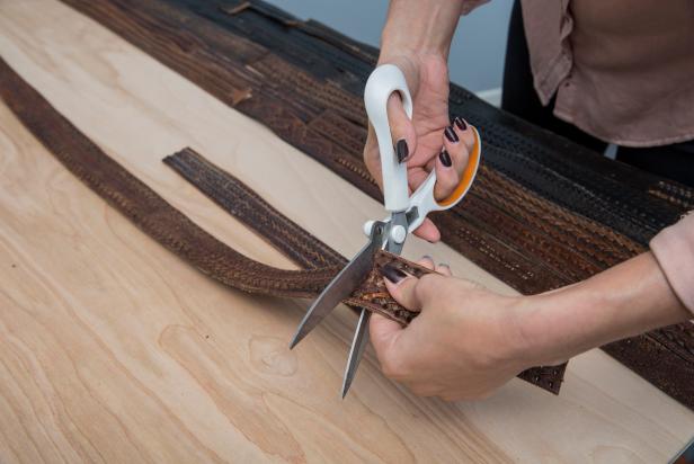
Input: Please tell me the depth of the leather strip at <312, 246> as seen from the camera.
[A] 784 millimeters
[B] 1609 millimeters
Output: [A]
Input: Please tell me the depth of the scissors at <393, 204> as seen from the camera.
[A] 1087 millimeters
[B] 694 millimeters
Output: [B]
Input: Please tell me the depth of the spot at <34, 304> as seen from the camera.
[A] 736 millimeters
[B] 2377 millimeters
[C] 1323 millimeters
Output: [A]
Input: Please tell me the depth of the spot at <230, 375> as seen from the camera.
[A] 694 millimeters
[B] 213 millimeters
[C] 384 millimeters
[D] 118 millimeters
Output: [A]
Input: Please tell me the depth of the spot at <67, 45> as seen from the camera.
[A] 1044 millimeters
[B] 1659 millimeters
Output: [A]
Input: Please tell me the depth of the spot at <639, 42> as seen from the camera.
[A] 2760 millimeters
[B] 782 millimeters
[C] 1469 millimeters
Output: [B]
